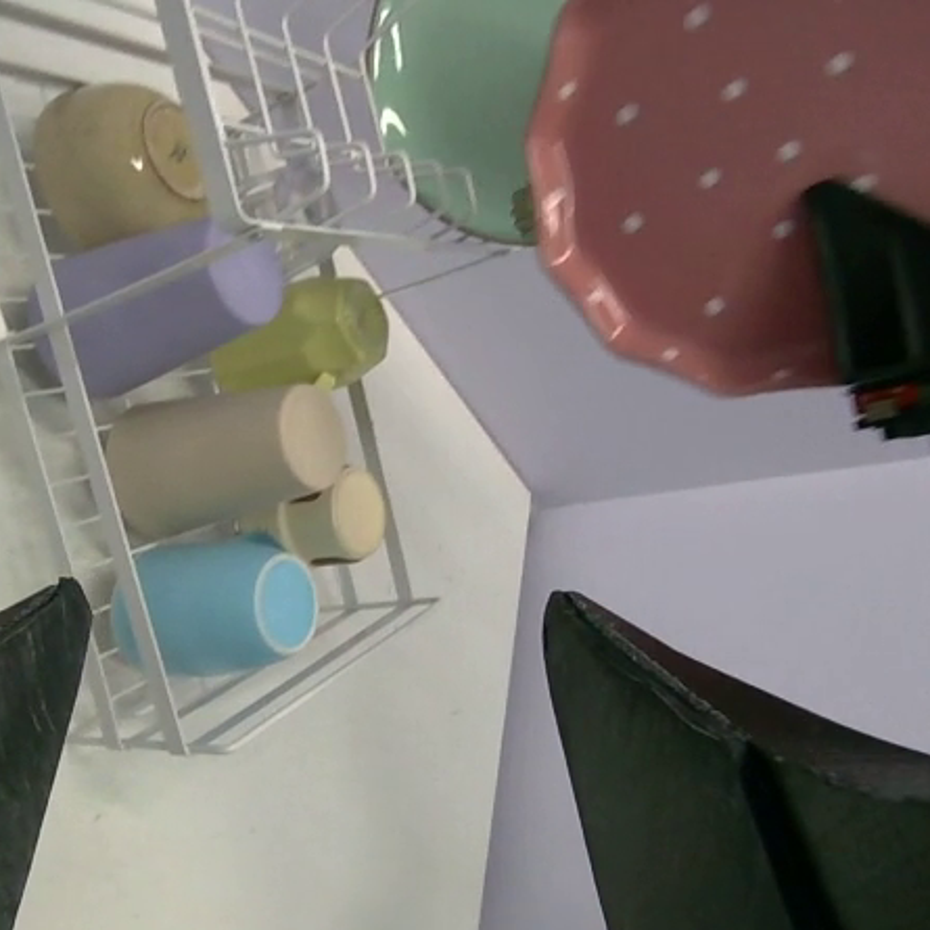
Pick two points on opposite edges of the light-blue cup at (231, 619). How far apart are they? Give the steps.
Actual size ≈ 7.3 cm
Opposite edges: (222, 542), (237, 671)
Apparent size = √((237 - 222)² + (671 - 542)²) = 130 px
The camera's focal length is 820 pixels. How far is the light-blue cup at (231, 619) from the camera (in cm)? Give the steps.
Depth = focal length · actual size / apparent size = 820 · 7.3 / 130 = 46.0 cm
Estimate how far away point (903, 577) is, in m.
0.889
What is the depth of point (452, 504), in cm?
96.0
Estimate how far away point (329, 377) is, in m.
0.550
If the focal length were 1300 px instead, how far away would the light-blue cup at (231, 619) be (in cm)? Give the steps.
Depth = focal length · actual size / apparent size = 1300 · 7.3 / 130 = 73.0 cm
